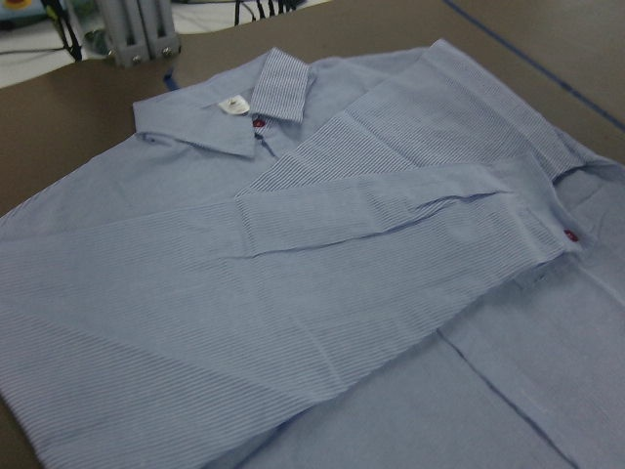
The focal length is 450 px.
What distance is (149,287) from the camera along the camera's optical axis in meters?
0.329

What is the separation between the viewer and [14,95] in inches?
16.72

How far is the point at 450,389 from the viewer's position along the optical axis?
310mm

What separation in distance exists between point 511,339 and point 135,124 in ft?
1.207

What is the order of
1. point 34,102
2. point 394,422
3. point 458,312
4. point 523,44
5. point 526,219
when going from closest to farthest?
point 394,422, point 458,312, point 526,219, point 34,102, point 523,44

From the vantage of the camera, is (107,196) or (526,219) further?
(526,219)

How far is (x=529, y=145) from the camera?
1.458 feet

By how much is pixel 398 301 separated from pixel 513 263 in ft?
0.351

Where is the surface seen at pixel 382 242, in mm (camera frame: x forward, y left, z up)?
(372, -57, -5)

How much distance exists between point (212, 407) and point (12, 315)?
0.500 ft

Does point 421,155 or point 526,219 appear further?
point 421,155

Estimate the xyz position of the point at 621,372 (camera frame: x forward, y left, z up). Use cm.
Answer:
(32.7, -22.4, -9.8)

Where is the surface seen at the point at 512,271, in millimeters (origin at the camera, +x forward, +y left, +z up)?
(366, -161, -27)

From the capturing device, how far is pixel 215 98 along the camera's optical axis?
450 millimetres

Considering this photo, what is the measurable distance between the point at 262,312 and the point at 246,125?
0.191m

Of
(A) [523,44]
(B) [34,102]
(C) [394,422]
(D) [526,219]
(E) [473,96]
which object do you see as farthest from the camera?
(A) [523,44]

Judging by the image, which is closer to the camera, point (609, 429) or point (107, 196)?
point (609, 429)

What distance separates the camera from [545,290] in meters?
0.360

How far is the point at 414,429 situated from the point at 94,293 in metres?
0.238

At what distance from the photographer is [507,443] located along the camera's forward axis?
0.293m

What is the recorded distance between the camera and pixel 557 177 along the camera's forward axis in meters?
0.431

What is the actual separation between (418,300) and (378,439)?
0.104 meters

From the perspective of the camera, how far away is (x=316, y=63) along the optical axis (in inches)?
19.62
